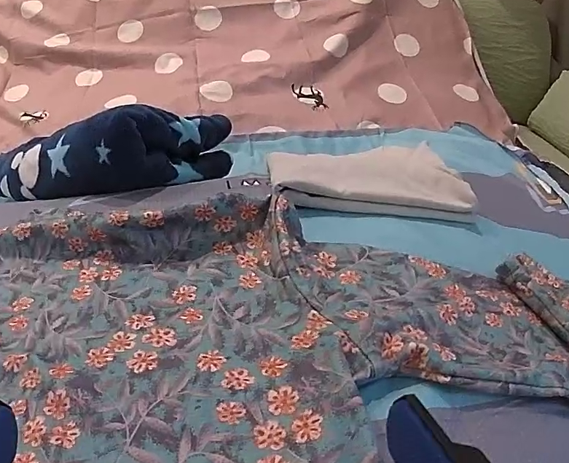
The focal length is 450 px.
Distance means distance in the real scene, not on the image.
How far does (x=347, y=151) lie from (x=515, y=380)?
1.957 ft

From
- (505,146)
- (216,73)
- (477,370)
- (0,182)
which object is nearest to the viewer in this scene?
(477,370)

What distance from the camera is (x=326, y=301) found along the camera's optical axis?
320 mm

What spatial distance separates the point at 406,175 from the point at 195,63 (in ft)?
2.241

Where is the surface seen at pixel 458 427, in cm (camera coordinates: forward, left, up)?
(23.2, -10.7, -11.0)

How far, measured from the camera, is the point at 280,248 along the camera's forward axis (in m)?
0.344

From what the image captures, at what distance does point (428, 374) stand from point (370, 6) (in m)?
1.057

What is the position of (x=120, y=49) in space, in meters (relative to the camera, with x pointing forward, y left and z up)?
(1.007, 0.391, 0.466)

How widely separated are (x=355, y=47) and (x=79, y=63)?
27.08 inches

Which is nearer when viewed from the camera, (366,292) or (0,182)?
(366,292)

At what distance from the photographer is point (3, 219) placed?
1.528 ft

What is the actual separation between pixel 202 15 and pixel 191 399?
1052 mm

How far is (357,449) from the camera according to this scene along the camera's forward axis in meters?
0.205

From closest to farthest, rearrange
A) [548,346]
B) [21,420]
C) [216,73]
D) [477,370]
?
[21,420]
[477,370]
[548,346]
[216,73]

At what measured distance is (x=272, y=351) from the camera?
0.913 ft

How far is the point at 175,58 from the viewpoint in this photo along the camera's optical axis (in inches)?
39.39

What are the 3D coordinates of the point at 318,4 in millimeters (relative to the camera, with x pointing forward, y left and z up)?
(1069, -110, 594)

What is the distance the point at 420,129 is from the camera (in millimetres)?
842

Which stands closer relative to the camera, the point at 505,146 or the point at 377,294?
the point at 377,294

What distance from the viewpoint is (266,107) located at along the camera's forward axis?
0.893 meters

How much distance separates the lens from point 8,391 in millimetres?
234

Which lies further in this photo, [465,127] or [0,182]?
[465,127]

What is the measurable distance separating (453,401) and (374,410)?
0.171 ft
